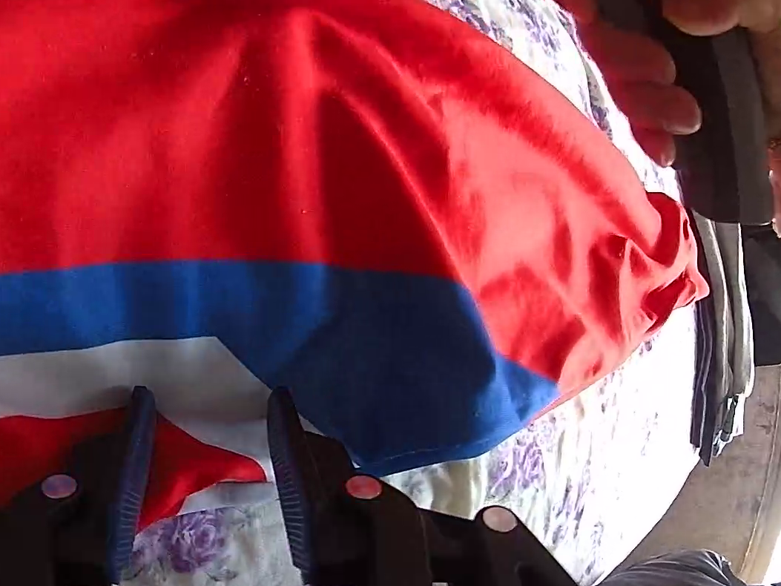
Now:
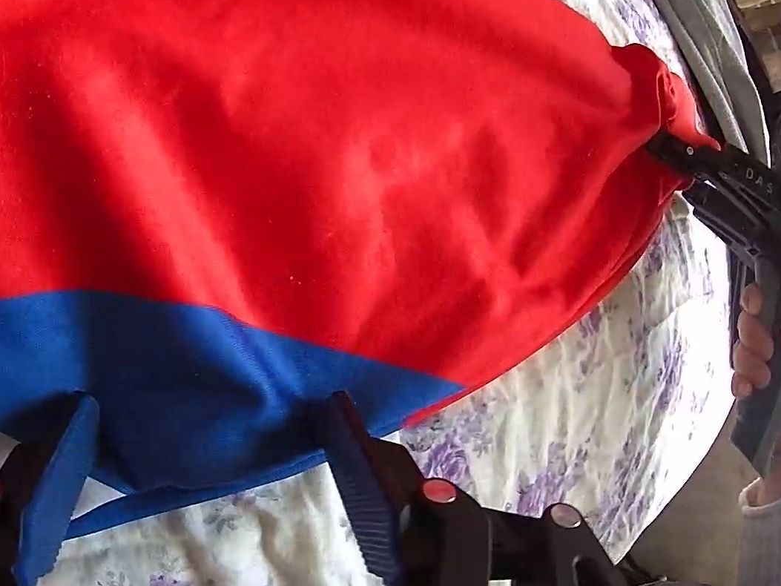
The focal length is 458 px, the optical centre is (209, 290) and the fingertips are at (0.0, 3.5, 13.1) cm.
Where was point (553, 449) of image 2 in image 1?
[585, 463]
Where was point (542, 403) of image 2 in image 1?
[582, 427]
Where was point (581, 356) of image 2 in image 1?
[602, 398]
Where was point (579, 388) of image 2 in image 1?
[601, 421]
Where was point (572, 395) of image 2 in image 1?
[597, 426]
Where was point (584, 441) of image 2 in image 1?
[600, 461]
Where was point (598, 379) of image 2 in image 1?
[610, 418]
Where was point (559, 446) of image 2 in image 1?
[588, 462]
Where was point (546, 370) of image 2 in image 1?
[585, 403]
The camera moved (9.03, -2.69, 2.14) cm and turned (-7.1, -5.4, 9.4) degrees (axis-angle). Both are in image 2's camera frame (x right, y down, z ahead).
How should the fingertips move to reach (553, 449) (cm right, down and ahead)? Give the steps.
Same point in image 1: (585, 463)
Lens distortion: too large to triangulate
Depth by eye ≈ 13.6 cm
Right of the camera ≈ 13.7 cm
Down from the camera ≈ 6.3 cm
From the fingertips = (right, down, depth) - fingertips = (13.7, 6.3, 13.6) - (0.0, 3.5, 13.1) = (13.7, 2.8, 0.5) cm
Is that point where the fingertips would close? no
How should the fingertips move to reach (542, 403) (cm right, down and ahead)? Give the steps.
Same point in image 1: (582, 427)
Lens distortion: too large to triangulate
Depth by eye ≈ 13.6 cm
Right of the camera ≈ 12.7 cm
Down from the camera ≈ 4.3 cm
From the fingertips = (right, down, depth) - fingertips = (12.7, 4.3, 13.6) - (0.0, 3.5, 13.1) = (12.7, 0.8, 0.5) cm
Is that point where the fingertips would close? no
